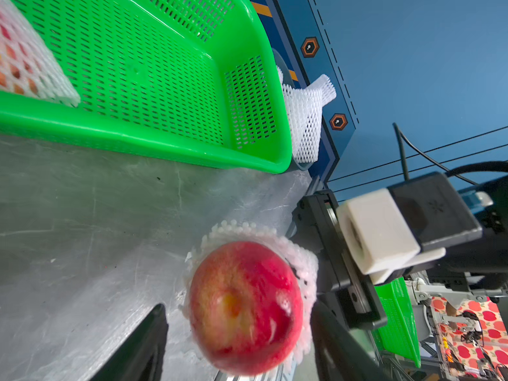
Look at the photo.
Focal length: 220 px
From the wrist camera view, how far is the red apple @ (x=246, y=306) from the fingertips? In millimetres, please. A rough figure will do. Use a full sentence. The distance separating the red apple @ (x=246, y=306) from the fingertips is 5 mm.
